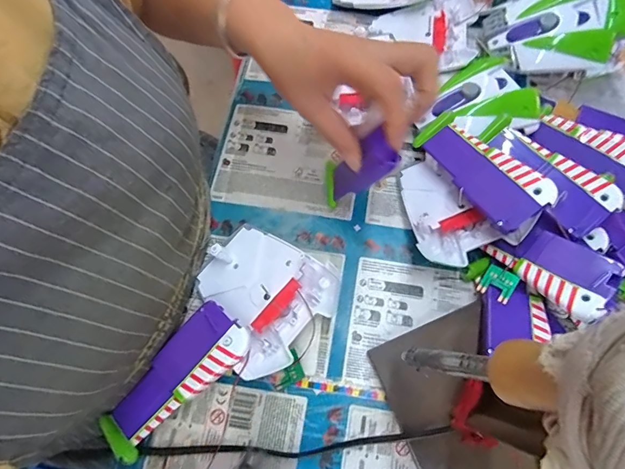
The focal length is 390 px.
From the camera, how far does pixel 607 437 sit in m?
0.07

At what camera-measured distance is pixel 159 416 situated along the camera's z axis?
29.3 cm

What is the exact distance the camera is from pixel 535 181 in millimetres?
292

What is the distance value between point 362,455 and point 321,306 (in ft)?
0.37

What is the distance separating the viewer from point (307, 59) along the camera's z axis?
26.6cm

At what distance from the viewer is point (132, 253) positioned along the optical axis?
235 millimetres

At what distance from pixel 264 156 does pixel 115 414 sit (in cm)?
24.6

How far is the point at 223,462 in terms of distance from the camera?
29.5 centimetres

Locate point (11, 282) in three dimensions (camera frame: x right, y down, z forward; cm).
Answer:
(-13.3, 2.2, 18.7)

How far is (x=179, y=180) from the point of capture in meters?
0.26

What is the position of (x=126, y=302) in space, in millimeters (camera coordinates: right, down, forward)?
(-105, 39, 234)

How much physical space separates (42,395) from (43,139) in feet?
0.39

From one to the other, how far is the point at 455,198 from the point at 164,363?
270 millimetres

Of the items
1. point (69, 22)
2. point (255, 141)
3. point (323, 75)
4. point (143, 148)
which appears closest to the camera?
point (69, 22)

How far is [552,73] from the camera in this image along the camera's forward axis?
38.0 centimetres

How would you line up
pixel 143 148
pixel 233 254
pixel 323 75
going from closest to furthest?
pixel 143 148 → pixel 323 75 → pixel 233 254

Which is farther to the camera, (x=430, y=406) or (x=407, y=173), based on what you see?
(x=407, y=173)

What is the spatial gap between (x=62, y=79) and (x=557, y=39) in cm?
40.7

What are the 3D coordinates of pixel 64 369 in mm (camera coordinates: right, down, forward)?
(-122, 66, 205)

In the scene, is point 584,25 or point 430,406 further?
point 584,25

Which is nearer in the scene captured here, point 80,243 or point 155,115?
point 80,243

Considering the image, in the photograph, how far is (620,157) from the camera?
316mm

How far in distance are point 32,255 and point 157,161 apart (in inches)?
3.13
